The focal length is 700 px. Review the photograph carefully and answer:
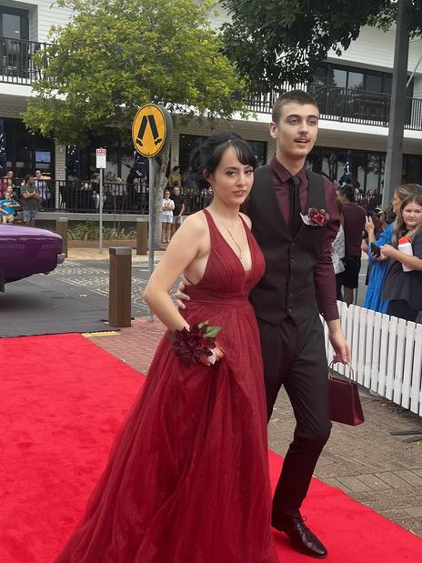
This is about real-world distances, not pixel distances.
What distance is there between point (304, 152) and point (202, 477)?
1.44 meters

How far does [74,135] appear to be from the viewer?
18.8m

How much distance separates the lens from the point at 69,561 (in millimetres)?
2910

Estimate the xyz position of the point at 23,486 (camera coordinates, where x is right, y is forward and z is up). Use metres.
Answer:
(-1.08, 3.97, -1.17)

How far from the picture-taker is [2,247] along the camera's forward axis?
9.14 meters

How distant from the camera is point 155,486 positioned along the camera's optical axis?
2.75 m

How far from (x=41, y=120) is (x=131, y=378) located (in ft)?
47.2

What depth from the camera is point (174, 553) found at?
2.68 meters

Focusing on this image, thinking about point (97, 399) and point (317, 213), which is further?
point (97, 399)

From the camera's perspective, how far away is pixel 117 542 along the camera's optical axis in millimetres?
2705

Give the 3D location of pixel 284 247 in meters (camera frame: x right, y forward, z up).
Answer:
(0.32, 3.07, 0.15)

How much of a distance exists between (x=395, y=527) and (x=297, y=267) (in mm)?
1531

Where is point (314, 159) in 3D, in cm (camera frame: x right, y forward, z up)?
(447, 3029, 527)

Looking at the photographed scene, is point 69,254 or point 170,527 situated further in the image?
point 69,254

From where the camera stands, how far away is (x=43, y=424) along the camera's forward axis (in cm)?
505

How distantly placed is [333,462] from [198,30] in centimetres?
1583

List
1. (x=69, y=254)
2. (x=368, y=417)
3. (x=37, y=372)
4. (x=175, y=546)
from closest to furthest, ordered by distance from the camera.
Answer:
1. (x=175, y=546)
2. (x=368, y=417)
3. (x=37, y=372)
4. (x=69, y=254)

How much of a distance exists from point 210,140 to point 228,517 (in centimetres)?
152

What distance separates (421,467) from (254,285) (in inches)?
89.5

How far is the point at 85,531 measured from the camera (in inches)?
114

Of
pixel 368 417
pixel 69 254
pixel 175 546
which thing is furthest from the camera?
pixel 69 254

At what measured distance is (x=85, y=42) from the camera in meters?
17.7

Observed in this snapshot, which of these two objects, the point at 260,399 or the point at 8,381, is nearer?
the point at 260,399
